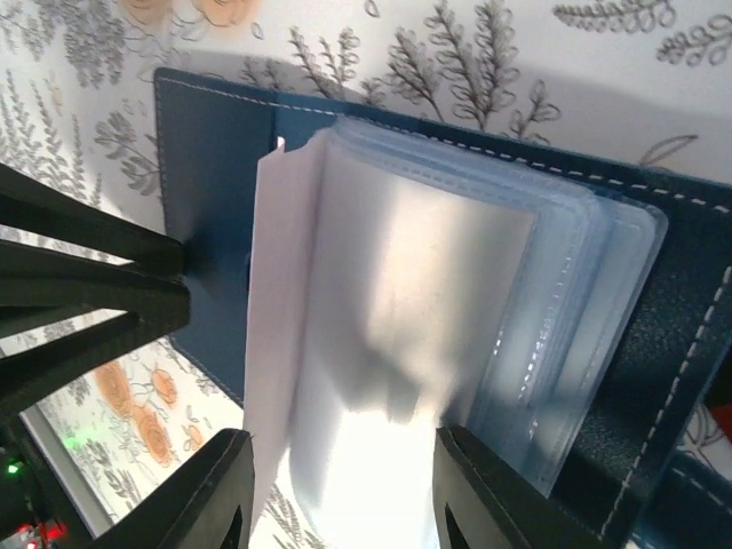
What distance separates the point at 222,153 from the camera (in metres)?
0.15

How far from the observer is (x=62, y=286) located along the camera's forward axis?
12.3cm

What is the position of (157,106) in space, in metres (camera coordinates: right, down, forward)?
(-0.071, -0.057, 0.162)

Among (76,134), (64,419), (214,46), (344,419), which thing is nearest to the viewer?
(344,419)

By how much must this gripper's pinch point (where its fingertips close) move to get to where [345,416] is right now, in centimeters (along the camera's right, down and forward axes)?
(-0.2, -0.1, 2.2)

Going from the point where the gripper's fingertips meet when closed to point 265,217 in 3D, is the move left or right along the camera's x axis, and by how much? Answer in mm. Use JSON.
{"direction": "left", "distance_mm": 18}

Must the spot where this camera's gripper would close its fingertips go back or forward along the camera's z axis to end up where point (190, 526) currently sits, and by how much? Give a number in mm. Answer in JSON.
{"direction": "back", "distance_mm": 35}

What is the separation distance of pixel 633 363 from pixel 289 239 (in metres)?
0.07

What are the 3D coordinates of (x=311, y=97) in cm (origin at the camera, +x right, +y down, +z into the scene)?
(-1.4, -4.3, 12.0)

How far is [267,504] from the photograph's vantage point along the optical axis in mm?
182

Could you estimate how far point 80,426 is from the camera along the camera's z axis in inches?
11.71

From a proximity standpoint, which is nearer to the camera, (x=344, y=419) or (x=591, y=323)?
(x=591, y=323)

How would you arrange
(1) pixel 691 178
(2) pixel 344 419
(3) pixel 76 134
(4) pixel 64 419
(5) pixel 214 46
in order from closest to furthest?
(1) pixel 691 178, (2) pixel 344 419, (5) pixel 214 46, (3) pixel 76 134, (4) pixel 64 419

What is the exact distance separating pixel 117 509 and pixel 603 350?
313 mm

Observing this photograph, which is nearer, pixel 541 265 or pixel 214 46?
pixel 541 265

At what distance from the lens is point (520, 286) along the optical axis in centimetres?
8.8

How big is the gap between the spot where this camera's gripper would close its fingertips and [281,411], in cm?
4.1

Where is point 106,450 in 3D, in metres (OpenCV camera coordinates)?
(-0.153, 0.103, 0.278)

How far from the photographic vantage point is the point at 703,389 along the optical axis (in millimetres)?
81

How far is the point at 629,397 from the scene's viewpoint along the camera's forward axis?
87 millimetres

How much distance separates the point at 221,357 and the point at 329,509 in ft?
0.22

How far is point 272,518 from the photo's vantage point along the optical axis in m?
0.18

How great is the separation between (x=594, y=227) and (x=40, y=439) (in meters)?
0.41

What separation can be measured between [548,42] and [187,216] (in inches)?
4.90

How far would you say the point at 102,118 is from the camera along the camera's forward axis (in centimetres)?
18.9

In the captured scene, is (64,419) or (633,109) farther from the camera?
(64,419)

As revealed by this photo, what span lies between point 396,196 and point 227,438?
5.5cm
